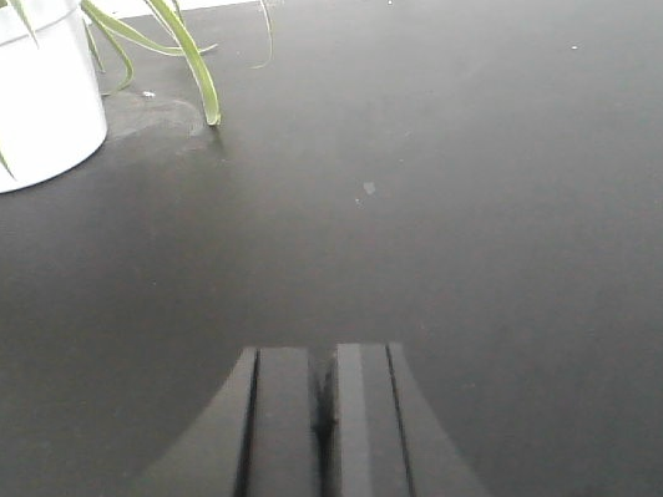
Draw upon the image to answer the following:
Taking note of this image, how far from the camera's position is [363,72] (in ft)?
1.86

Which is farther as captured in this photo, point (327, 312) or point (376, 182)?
point (376, 182)

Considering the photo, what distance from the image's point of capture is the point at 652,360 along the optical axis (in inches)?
10.77

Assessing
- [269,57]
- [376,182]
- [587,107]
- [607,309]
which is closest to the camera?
[607,309]

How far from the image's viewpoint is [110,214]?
0.42 meters

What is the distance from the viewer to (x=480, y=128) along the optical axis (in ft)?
1.49

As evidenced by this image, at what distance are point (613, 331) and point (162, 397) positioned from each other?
212 mm

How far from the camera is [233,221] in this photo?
0.40 metres

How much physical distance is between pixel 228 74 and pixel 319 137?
0.597 feet

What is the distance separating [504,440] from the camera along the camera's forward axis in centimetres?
25.2

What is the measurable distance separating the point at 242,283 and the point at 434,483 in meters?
0.28

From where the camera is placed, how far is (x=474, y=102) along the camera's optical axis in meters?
0.49

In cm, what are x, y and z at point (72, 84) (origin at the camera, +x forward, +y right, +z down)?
(45.9, -19.4, -12.4)

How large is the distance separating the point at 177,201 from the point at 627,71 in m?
0.37

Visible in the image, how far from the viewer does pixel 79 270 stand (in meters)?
0.38

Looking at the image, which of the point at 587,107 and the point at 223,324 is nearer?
the point at 223,324

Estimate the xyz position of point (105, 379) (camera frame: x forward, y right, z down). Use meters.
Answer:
(0.305, -0.112, 0.065)

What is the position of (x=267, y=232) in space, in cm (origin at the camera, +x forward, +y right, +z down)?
(38.7, -4.0, -1.0)

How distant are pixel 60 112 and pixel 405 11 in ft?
1.31

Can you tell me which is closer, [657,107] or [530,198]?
[530,198]

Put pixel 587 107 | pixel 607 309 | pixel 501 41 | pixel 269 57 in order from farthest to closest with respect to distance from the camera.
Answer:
1. pixel 269 57
2. pixel 501 41
3. pixel 587 107
4. pixel 607 309

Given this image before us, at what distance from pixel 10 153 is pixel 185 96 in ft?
0.59

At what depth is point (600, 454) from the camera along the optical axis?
0.24m
